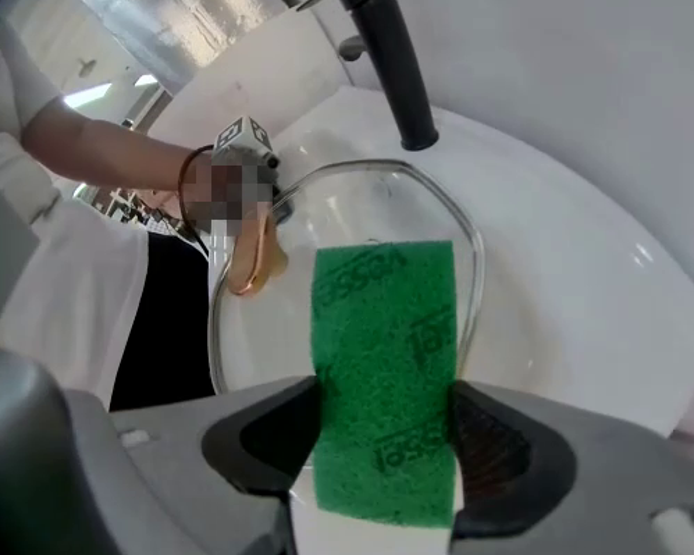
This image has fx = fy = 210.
- Could you work out the distance between the point at column 469, row 223 and the lid located at column 273, row 322?
- 21.6 centimetres.
- So how far is the point at column 419, row 308 from the point at column 467, row 303?
- 6.2 centimetres.
- Calculate the distance from the point at column 551, row 373 to the point at column 353, row 194.
- 25.1 centimetres.
- Checking: how far is the lid located at column 273, row 322 from my camera right now?
- 22.6 centimetres.
